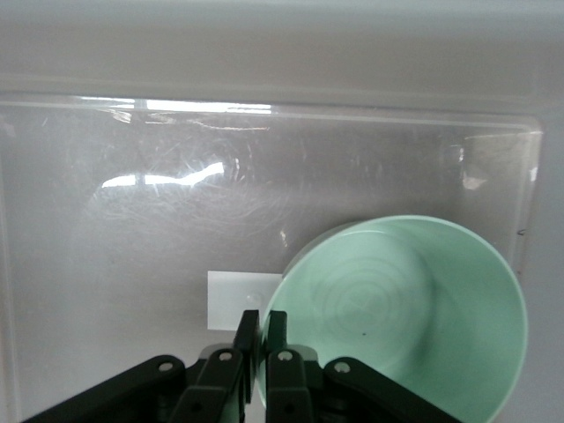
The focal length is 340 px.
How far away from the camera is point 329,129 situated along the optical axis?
181 millimetres

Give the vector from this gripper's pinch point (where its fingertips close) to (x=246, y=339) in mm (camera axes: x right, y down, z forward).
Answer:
(-5, -14, -31)

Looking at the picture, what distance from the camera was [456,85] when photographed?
0.574 feet

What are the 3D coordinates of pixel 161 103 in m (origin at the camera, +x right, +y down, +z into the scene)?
(-0.065, -0.059, 0.179)

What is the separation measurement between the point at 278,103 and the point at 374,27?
61 mm

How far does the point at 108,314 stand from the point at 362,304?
0.487ft

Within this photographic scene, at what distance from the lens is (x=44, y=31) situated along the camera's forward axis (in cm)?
17.3

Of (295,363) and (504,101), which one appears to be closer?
(295,363)

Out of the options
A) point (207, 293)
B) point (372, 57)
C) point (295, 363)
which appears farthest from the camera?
point (207, 293)

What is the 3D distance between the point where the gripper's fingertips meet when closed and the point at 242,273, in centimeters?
4.5

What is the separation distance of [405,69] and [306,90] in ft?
0.17

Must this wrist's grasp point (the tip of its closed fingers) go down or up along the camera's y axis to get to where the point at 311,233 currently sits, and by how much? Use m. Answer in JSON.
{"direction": "up", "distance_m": 0.052}

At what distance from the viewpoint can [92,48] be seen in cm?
17.4

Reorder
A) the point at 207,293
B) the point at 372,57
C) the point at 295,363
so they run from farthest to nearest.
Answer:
the point at 207,293, the point at 372,57, the point at 295,363

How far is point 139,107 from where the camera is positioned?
0.18 meters

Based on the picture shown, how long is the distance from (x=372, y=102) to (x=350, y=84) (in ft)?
0.05

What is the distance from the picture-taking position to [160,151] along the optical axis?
185 mm

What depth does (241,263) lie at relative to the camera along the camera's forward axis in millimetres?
195

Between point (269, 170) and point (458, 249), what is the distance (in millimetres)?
102

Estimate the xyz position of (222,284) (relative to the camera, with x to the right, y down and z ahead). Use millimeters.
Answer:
(-36, 40, 197)

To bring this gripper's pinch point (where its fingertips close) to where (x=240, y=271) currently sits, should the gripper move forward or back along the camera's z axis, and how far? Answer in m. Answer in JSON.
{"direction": "forward", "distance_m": 0.032}

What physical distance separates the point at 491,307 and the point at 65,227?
0.23m

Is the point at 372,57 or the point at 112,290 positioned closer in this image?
the point at 372,57

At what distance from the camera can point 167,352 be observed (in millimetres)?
204

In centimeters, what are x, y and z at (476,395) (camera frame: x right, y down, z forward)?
(8.8, 8.3, 15.6)

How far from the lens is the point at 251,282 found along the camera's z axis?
19.7 centimetres
